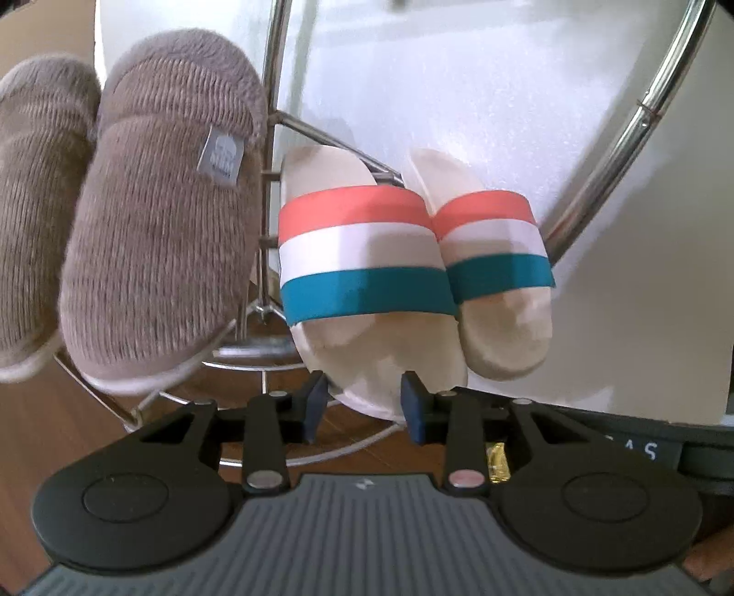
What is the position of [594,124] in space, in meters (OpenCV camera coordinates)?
(0.193, -0.152, 0.222)

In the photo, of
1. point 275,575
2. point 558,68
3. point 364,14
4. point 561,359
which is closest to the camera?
point 275,575

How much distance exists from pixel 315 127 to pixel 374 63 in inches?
4.71

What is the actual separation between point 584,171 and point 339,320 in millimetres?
259

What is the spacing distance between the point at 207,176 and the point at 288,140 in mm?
287

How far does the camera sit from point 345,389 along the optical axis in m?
0.160

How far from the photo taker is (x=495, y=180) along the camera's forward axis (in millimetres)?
311

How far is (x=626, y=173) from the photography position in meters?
0.231

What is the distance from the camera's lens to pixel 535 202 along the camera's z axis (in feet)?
0.983

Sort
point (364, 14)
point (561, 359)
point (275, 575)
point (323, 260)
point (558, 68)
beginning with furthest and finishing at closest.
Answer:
point (561, 359)
point (364, 14)
point (558, 68)
point (323, 260)
point (275, 575)

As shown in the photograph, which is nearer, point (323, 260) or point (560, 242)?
point (323, 260)

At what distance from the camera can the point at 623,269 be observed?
28.3cm

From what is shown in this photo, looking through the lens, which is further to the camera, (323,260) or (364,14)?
(364,14)

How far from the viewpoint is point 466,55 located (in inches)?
9.80

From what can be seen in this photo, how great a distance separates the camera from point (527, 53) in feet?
0.714

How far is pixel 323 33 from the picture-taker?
0.991ft

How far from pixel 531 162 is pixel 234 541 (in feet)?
1.108

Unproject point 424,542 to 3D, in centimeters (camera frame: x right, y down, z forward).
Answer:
(0.9, 4.0, 4.6)

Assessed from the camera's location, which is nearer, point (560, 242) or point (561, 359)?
point (560, 242)

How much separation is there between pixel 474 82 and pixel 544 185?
0.118 metres

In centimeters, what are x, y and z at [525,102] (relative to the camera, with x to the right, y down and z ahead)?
(13.8, -17.8, 24.8)

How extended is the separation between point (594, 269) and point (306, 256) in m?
0.299

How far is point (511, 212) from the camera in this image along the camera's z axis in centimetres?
20.9
